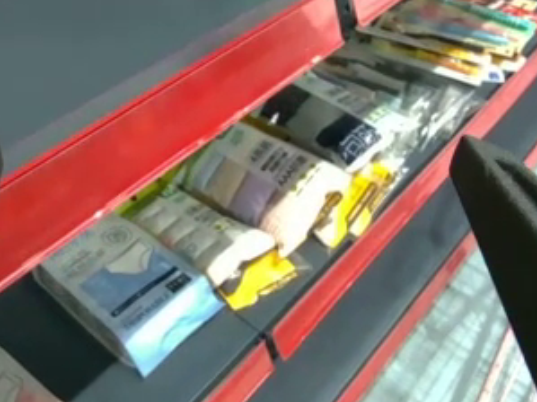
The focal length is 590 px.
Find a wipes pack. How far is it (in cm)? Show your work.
Position in the image: (128, 288)
Endpoints: (90, 329), (165, 249)
Apparent size = sqrt((165 - 90)**2 + (329 - 249)**2) = 110 px
Actual size ~ 12.6 cm
Distance = focal length * actual size / apparent size = 590 * 12.6 / 110 = 67.6 cm
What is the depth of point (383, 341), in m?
1.07
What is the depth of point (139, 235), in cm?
72.9
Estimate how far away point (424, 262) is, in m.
1.20
